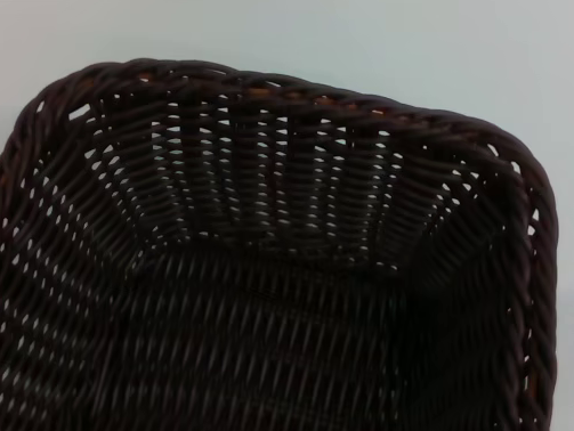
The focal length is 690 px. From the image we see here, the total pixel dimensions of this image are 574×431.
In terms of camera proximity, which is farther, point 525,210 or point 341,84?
point 341,84

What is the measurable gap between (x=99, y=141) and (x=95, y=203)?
0.095 feet

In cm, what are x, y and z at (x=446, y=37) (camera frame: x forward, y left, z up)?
(41.5, -9.4, 10.6)

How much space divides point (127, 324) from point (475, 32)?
26.3 cm

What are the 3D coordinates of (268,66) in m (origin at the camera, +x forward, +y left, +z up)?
(0.405, 0.011, 0.087)

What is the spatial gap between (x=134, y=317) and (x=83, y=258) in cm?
3.8

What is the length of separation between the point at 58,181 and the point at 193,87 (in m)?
0.07

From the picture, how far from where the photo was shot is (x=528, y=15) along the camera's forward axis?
0.42 meters

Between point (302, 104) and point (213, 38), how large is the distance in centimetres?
17.0

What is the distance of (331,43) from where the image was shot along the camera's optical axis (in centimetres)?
41.3

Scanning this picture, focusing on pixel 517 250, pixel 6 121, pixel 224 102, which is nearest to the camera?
pixel 517 250

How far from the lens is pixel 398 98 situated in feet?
1.29

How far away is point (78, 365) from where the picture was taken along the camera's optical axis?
0.976 ft

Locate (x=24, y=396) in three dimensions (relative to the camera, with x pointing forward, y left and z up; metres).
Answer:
(0.271, 0.103, -0.071)

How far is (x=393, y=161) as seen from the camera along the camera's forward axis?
0.27 meters

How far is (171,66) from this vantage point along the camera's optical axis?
278 millimetres

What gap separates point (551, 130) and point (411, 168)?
0.14 meters

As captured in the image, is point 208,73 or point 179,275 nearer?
point 208,73

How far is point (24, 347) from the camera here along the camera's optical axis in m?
0.27

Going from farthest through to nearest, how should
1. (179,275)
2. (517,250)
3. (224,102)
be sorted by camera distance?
(179,275), (224,102), (517,250)

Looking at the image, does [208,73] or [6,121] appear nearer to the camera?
[208,73]

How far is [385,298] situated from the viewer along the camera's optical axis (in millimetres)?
324

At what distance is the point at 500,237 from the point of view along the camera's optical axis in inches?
9.74
